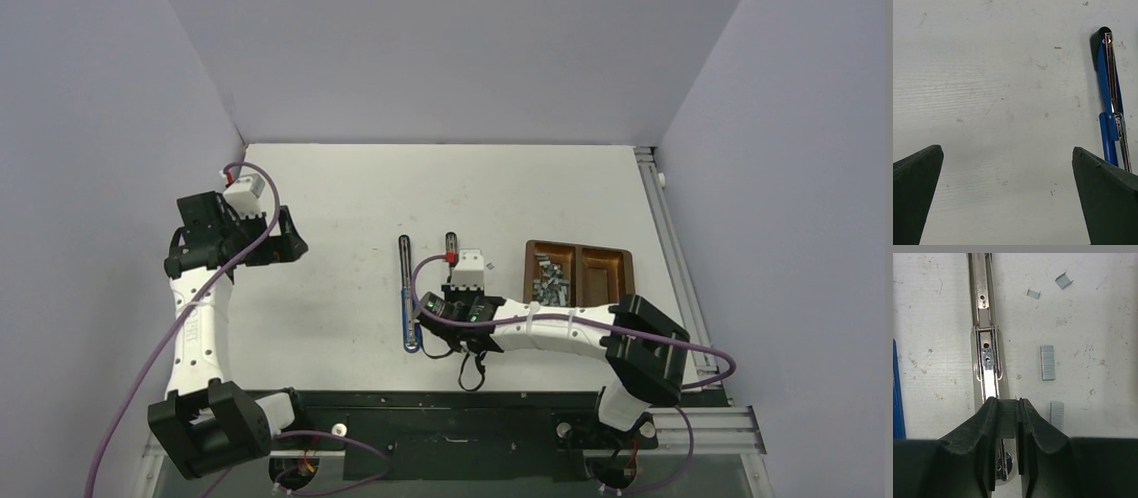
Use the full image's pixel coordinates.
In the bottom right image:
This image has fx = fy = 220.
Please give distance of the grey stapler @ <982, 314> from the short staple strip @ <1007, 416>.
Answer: ~111 millimeters
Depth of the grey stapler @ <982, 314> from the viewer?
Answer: ~207 millimeters
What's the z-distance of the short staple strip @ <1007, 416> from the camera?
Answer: ~137 millimeters
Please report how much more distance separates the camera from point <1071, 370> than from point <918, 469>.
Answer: ~203 millimeters
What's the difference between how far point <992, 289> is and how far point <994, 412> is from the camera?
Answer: ~95 millimeters
